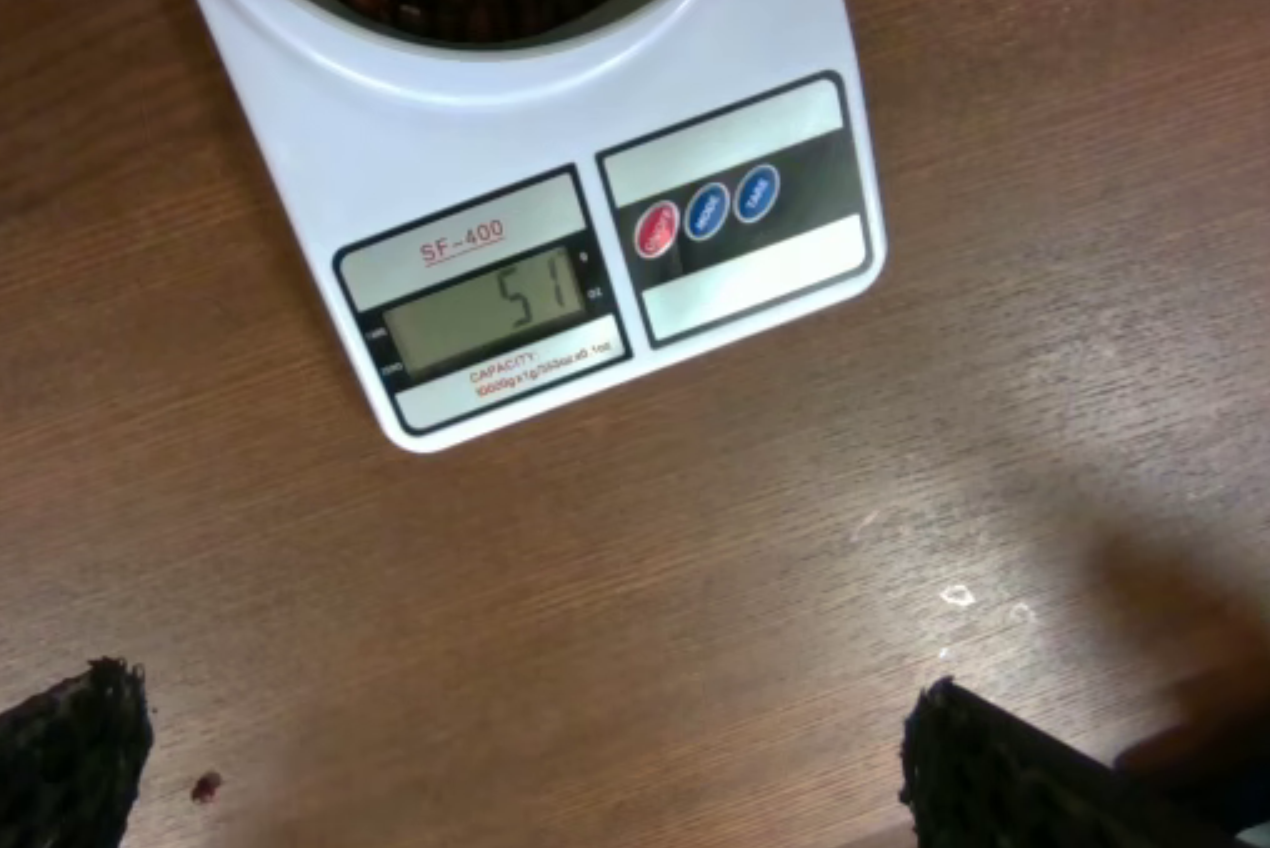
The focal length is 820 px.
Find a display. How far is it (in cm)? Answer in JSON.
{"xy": [516, 298], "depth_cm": 22.1}
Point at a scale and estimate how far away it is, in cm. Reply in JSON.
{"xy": [581, 203], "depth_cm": 21.5}
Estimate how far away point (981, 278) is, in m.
0.252
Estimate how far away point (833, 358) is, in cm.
25.4
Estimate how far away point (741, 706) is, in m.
0.280
